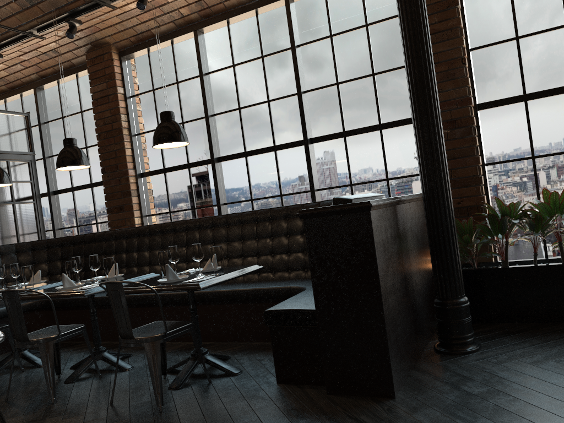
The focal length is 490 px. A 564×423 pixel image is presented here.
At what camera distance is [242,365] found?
3.84 metres

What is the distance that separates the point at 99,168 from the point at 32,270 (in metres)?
2.40

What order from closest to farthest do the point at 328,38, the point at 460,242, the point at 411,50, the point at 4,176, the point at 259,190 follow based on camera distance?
the point at 411,50 < the point at 460,242 < the point at 4,176 < the point at 328,38 < the point at 259,190

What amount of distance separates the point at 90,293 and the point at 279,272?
5.89ft

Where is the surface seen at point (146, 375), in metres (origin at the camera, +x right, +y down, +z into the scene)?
(-1.08, 1.31, 3.92)

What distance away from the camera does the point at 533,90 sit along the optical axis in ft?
14.2

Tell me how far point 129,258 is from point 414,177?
3.38 m

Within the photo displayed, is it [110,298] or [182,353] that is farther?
[182,353]

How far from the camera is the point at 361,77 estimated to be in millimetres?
5015

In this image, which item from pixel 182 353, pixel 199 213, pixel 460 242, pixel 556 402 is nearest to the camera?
pixel 556 402

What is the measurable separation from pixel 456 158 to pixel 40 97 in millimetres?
5946

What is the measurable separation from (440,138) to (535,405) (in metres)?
1.81

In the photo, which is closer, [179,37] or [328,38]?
[328,38]

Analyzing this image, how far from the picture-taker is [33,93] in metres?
7.29

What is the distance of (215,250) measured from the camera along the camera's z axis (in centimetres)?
362

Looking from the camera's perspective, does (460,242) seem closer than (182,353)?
Yes

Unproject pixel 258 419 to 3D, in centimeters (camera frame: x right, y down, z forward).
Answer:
(-13, 119, 278)

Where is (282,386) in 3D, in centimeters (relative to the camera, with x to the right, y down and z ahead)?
(1, 117, 325)

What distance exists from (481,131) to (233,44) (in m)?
2.93

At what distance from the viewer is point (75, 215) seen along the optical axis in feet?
23.1

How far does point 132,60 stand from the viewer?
251 inches

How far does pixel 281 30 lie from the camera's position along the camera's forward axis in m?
5.39

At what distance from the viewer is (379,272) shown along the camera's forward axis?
2844 mm
